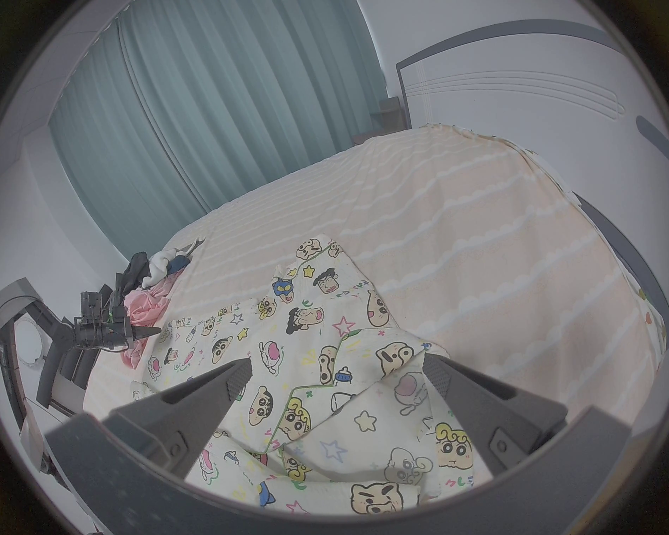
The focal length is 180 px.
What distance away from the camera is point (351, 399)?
0.573ft

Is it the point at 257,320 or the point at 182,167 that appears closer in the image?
the point at 257,320

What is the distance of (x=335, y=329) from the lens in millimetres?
228

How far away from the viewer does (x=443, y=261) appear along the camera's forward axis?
23.0 cm

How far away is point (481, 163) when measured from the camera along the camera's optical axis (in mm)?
265

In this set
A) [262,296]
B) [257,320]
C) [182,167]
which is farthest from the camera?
[182,167]

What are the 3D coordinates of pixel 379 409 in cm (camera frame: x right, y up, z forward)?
(4.7, -14.8, 15.8)

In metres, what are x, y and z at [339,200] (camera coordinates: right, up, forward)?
(0.014, 0.195, 0.512)

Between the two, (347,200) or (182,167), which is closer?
(347,200)

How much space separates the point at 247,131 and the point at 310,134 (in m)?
0.472

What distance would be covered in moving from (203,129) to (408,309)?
1717 mm

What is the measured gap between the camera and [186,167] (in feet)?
3.739

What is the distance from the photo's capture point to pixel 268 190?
96.0 cm

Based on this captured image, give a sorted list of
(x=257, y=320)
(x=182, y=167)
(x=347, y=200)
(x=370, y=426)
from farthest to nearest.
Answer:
(x=182, y=167), (x=347, y=200), (x=257, y=320), (x=370, y=426)

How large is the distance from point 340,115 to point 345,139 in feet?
0.635

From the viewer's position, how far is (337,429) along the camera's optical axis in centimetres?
15.6

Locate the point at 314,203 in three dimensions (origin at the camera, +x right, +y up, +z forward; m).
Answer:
(-0.063, 0.205, 0.571)

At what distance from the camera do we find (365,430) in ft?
0.486

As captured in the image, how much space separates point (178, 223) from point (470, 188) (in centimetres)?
214.8

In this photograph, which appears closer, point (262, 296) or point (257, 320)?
point (257, 320)

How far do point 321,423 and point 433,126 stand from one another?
35.23 inches

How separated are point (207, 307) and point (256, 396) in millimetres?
278

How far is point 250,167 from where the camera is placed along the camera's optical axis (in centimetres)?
126.7
